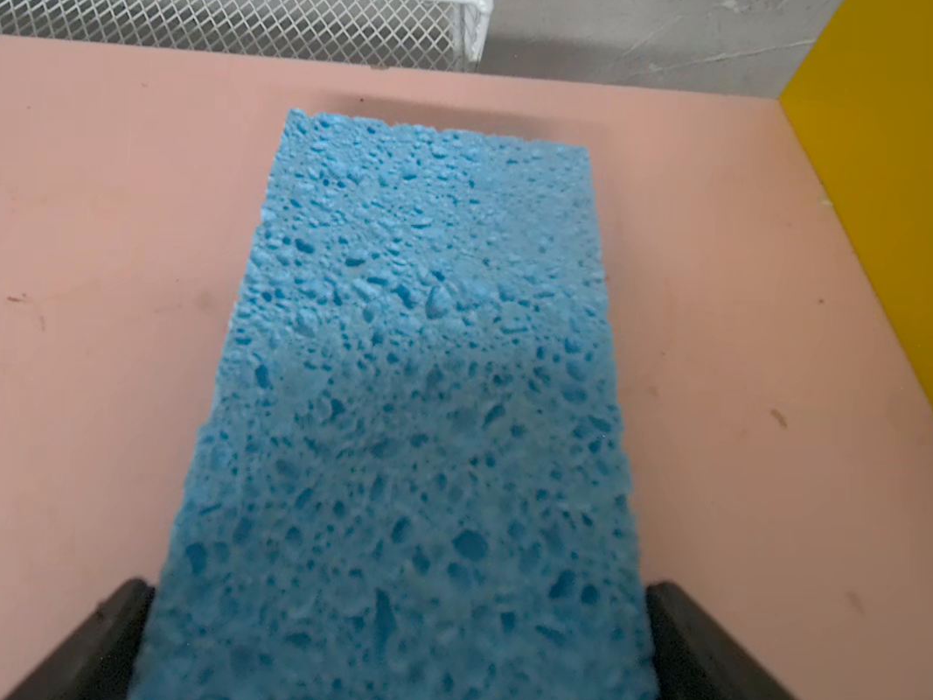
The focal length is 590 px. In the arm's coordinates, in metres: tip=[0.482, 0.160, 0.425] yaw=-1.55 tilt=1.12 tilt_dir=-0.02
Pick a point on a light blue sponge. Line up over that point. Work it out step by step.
Light blue sponge: pixel (424, 319)
Spot straight below the gripper: (395, 608)
Gap right in the image ≈ 0.005 m
Gap up in the image ≈ 0.045 m
Image right, in the arm's axes = (cos(yaw), sin(yaw)) = (cos(-1.55), sin(-1.55)) = (0.021, -1.000)
Image up, in the arm's axes = (-sin(yaw), cos(yaw)) = (1.000, 0.021)
Move = gap right × image right + gap up × image up = 0.005 × (0.021, -1.000) + 0.045 × (1.000, 0.021) = (0.045, -0.004) m
New position = tip + move = (0.482, 0.160) + (0.045, -0.004) = (0.527, 0.156) m
Distance to move = √(0.045² + (-0.004)²) = 0.045 m
Lined up before the move (within 0.02 m)? 0.045 ≥ 0.02, so no
